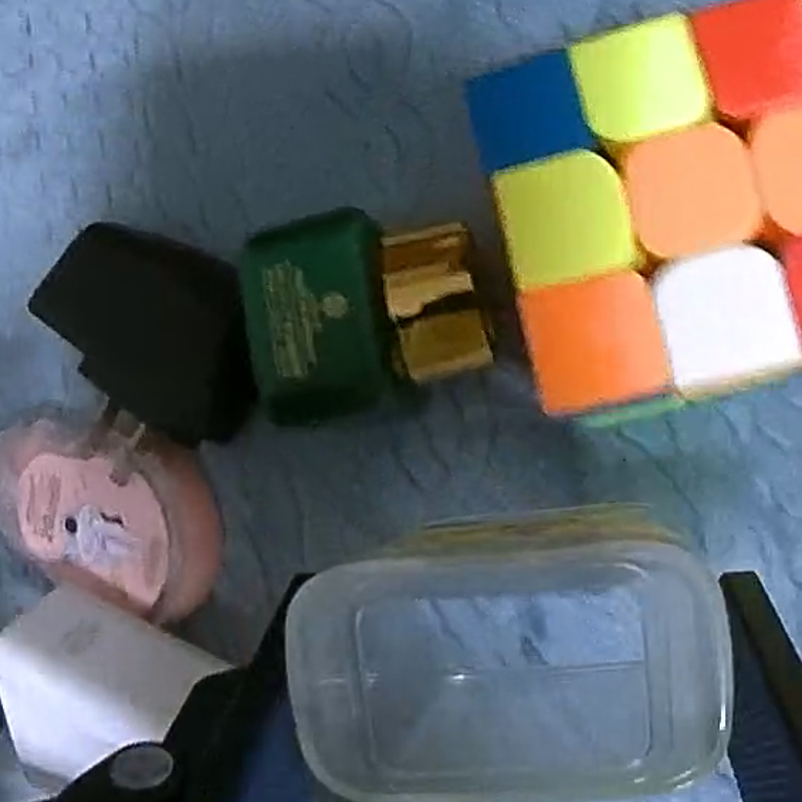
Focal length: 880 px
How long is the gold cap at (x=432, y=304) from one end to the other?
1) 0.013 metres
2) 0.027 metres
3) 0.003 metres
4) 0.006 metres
2
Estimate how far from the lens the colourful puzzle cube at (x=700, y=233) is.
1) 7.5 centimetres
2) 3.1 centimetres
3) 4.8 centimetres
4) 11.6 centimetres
4
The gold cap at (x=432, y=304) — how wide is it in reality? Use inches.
0.6 inches
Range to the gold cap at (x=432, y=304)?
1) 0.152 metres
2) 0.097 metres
1
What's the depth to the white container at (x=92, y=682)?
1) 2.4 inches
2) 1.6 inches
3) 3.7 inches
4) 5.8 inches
4
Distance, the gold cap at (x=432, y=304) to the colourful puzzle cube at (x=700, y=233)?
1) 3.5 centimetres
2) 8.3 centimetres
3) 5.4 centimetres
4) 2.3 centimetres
3
